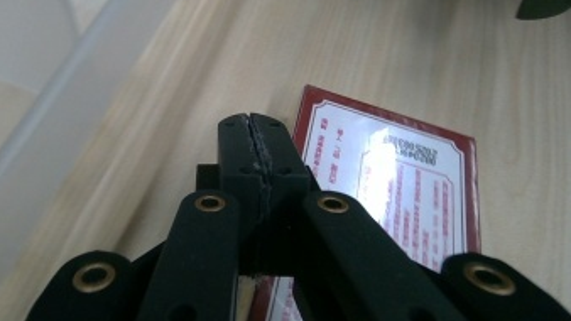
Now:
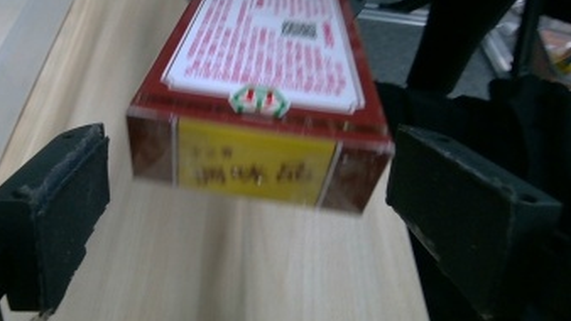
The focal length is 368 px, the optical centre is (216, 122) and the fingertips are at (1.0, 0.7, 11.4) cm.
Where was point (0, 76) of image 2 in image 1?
[81, 76]
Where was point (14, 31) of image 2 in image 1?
out of view
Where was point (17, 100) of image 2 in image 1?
[98, 111]
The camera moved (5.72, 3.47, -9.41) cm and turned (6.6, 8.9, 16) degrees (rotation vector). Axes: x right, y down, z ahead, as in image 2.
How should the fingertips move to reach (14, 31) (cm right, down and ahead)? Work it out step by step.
Match in image 1: out of view, so can't triangulate
Depth by eye ≈ 18.7 cm
Right of the camera ≈ -10.4 cm
Down from the camera ≈ -4.7 cm
Offset = (right, down, depth) - fingertips = (-10.4, -4.7, 18.7) - (1.0, 0.7, 11.4) = (-11.4, -5.4, 7.3) cm
Between the fingers? no
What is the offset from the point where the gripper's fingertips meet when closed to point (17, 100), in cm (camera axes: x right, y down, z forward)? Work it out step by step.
Match in image 1: (98, 111)
Lens distortion: small
With the camera's turn undone = (98, 111) rotated by (-6.6, -8.9, -16) degrees = (38, 198)
Disparity in y = 198 - 100 = 98 px
Pixels from centre = 198 - 122 = 76 px
Depth = (focal length * move down - pixels from centre * move ahead) / disparity = (368 * 3.47 - 76 * (-9.41)) / 98 = (1276.96 - (-715.16)) / 98 = 1992.12 / 98 = 20.3 cm
Right of the camera = (x - centre x) * depth / focal length = (17 - 216) * 20.3 / 368 = -11.0 cm
Down from the camera = (y - centre y) * depth / focal length = (100 - 122) * 20.3 / 368 = -1.2 cm
Offset = (right, down, depth) - fingertips = (-11.0, -1.2, 20.3) - (1.0, 0.7, 11.4) = (-12.0, -1.9, 8.9) cm
Between the fingers? no
